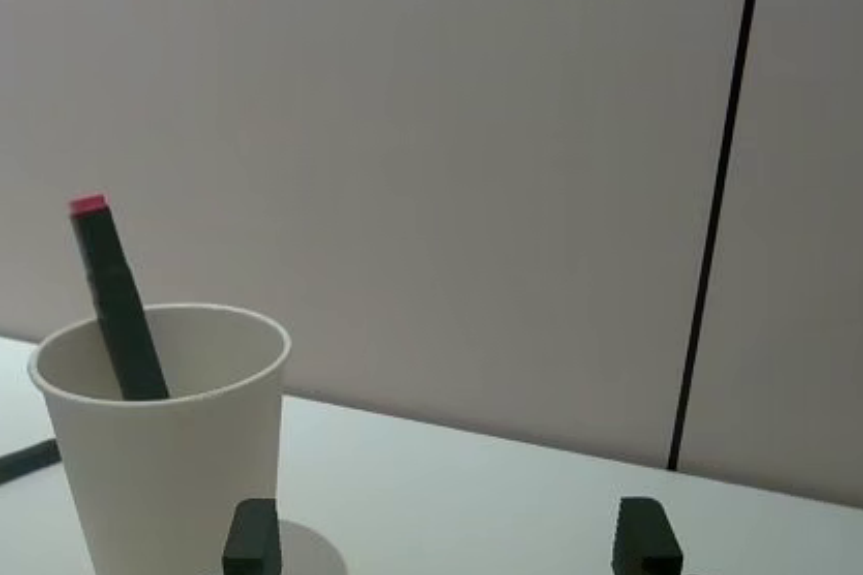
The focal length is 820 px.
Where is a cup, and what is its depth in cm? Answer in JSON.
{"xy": [160, 470], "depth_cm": 25.5}
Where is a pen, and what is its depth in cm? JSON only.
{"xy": [9, 466], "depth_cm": 40.6}
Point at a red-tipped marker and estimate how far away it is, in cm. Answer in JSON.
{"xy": [96, 201], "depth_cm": 29.5}
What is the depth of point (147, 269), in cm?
51.2
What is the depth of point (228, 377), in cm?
32.2
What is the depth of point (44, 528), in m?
0.373
